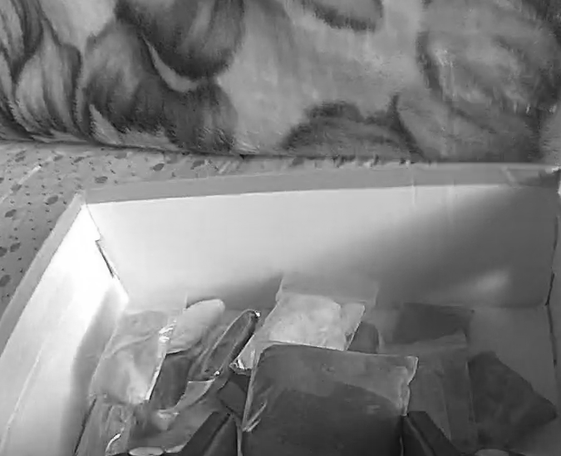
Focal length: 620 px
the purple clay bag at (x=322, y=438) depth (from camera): 13.1 cm
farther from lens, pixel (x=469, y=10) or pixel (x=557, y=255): Pixel (x=469, y=10)
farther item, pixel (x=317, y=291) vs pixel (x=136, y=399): Pixel (x=317, y=291)
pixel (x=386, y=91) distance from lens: 42.9 cm
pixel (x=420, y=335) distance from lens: 33.7 cm
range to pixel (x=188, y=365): 33.2 cm
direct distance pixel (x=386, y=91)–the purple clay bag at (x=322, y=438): 33.7 cm
